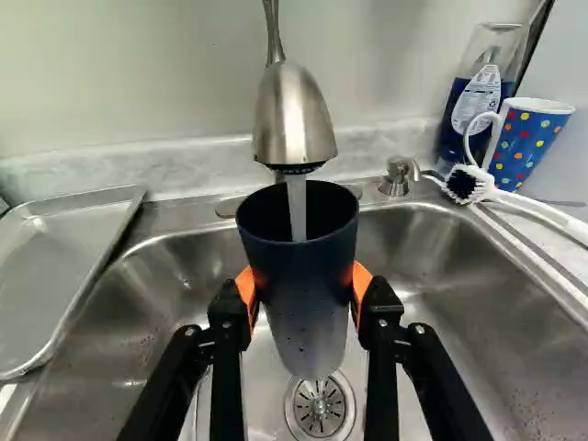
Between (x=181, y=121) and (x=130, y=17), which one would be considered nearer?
(x=130, y=17)

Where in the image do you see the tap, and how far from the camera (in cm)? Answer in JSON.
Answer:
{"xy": [294, 114], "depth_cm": 12.0}

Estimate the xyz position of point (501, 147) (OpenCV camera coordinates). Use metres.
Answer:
(0.313, -0.129, 0.340)

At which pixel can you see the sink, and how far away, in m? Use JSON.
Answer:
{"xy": [175, 286], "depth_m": 0.368}

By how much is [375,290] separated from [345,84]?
38.8 cm

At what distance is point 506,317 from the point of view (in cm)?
29.6

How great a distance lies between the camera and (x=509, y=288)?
288mm

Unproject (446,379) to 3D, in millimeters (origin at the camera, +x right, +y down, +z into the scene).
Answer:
(62, 65, 93)

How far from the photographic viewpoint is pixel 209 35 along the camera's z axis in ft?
1.027

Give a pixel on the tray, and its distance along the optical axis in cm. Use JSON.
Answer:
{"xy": [64, 266], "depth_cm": 28.4}

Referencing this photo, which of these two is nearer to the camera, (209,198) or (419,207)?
(419,207)

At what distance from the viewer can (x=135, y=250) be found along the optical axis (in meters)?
0.317

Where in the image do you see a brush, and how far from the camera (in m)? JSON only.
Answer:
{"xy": [464, 186], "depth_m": 0.349}

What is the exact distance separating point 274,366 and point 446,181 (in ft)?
1.455

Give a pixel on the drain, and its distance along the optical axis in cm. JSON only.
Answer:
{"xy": [319, 406], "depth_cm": 34.3}

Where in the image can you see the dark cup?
(299, 266)

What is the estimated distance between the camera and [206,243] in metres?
0.356

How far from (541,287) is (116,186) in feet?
2.160

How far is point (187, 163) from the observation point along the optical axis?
0.397 meters

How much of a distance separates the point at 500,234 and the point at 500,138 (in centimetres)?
15.4

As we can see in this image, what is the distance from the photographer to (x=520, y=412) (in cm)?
28.0

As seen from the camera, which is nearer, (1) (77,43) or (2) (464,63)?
(1) (77,43)

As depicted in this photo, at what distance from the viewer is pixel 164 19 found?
29.3 cm
